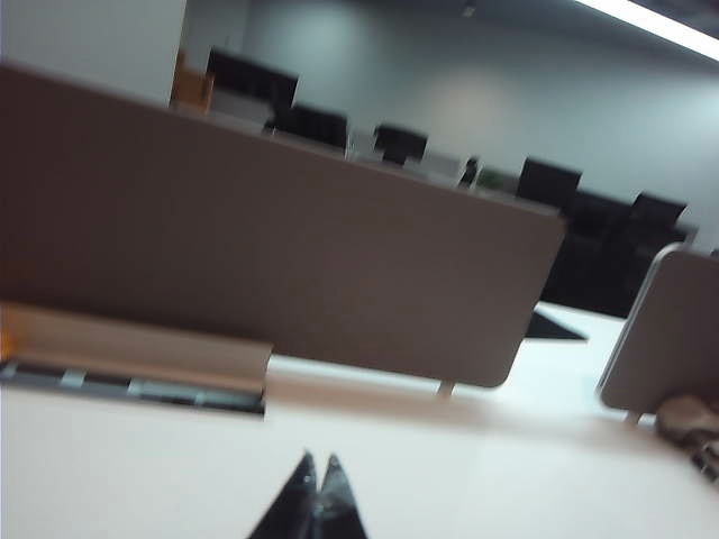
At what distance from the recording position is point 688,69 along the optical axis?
14.654 feet

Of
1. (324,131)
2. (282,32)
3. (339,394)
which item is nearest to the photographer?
(339,394)

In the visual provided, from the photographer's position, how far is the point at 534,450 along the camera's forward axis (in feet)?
2.57

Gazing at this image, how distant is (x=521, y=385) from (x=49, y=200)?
846 mm

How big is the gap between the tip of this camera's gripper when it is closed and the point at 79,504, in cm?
48.8

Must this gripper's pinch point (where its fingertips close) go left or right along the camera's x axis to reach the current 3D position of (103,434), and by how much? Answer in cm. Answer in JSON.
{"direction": "left", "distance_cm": 28.4}

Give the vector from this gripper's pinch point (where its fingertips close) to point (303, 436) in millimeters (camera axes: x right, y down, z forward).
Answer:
(-75, 176, 566)

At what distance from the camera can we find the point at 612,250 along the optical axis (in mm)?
2628

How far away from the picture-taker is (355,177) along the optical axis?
28.12 inches

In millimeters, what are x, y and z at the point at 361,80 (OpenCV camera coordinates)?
(-75, -1804, 4832)

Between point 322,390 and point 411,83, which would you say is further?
point 411,83

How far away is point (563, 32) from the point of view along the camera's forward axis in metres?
4.55

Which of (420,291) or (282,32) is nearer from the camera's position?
(420,291)

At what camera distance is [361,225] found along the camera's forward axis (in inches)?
29.07

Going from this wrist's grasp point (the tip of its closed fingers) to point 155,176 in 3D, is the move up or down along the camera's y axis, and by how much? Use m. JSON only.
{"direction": "up", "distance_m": 0.158}

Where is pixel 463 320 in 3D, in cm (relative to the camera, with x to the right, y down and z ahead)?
(15.3, 8.1, 82.9)

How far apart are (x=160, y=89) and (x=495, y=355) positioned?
6.435 feet

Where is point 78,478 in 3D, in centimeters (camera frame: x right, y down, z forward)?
(-28.3, 20.3, 49.8)

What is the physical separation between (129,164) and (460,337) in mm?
548

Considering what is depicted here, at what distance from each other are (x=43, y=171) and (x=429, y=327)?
57.3cm

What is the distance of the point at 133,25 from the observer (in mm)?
2024

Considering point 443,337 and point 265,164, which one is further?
point 443,337

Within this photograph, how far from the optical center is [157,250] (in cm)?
68.5

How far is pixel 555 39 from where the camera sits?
4582 millimetres

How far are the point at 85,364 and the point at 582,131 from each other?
483.8 cm

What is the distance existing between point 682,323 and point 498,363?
1.152ft

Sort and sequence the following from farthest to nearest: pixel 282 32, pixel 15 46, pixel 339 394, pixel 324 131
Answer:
pixel 282 32 > pixel 324 131 > pixel 15 46 > pixel 339 394
